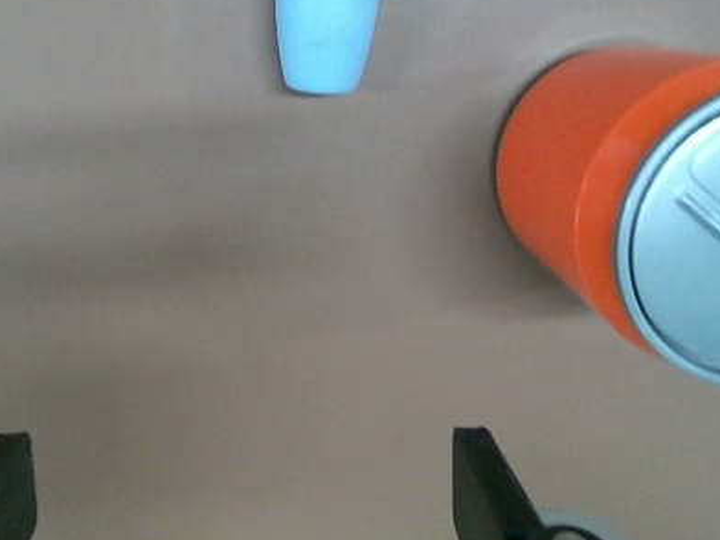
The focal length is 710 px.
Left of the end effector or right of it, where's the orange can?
Right, judging by the image.
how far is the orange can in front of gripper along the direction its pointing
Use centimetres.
19.5 cm more.
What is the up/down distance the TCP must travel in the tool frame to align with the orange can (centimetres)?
Move 3.4 cm up.
